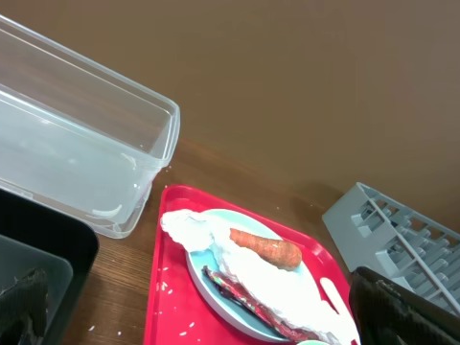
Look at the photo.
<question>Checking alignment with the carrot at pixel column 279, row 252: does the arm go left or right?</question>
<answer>right</answer>
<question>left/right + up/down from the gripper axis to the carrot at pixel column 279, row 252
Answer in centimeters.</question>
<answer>9.9 centimeters right, 19.3 centimeters down</answer>
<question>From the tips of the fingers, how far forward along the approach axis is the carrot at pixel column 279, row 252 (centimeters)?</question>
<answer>24.2 centimeters</answer>
